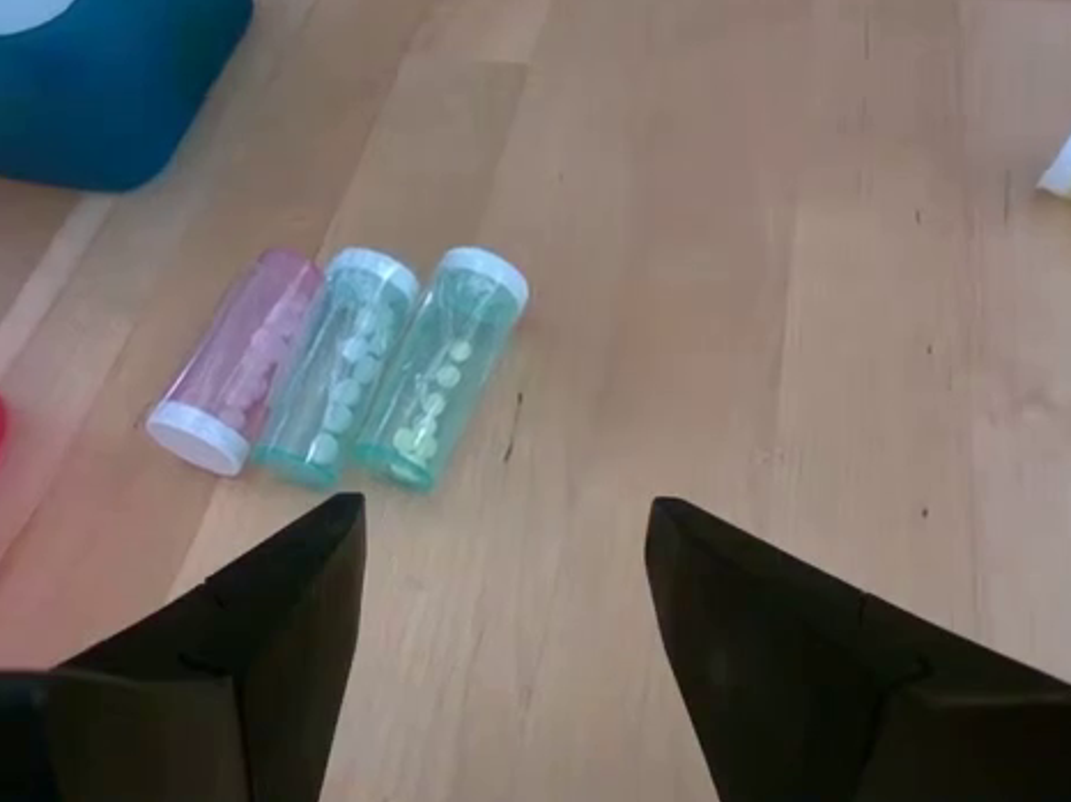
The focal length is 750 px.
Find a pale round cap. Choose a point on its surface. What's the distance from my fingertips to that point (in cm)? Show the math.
Where the fingertips would meet: pixel (509, 538), depth ~ 11.0 cm
Pale round cap: pixel (187, 430), depth ~ 18.8 cm
Forward = object depth - fingertip depth = 18.8 - 11.0 = 7.8 cm
Right of the fingertips ~ -7.4 cm
Down from the fingertips ~ -1.3 cm
Straight-line distance = sqrt(forward**2 + right**2 + down**2) = sqrt(7.8**2 + (-7.4)**2 + (-1.3)**2) = 10.8 cm
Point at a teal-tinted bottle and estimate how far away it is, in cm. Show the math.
Location: (472, 304)
Opposite edges: (387, 476), (497, 256)
Span in pixels = sqrt((497 - 387)**2 + (476 - 256)**2) = 246 px
Real span ~ 6.5 cm
Depth = focal length * real span / span in pixels = 750 * 6.5 / 246 = 19.8 cm
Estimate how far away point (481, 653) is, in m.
0.178
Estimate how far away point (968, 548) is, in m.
0.178
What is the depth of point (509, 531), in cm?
19.2
